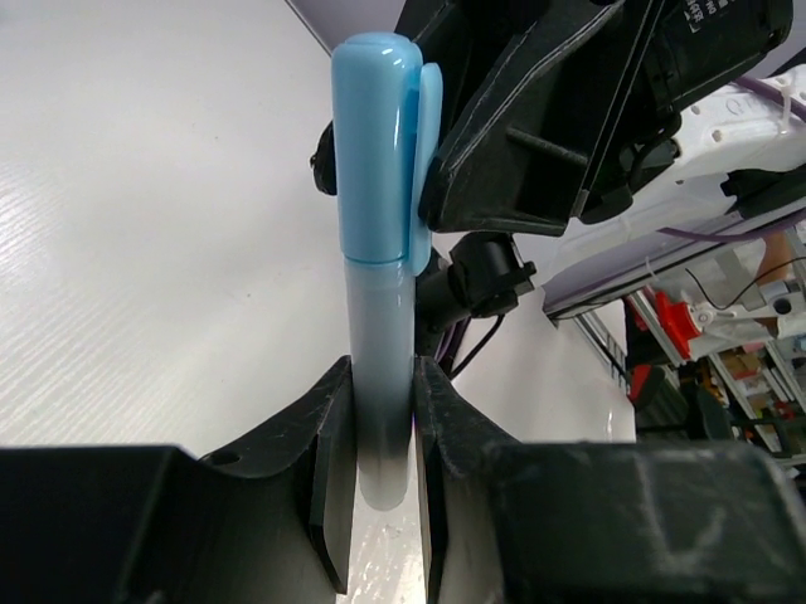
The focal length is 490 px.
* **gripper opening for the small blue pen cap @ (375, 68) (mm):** 14
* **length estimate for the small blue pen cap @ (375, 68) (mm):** 39
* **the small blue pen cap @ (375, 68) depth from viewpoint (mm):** 77
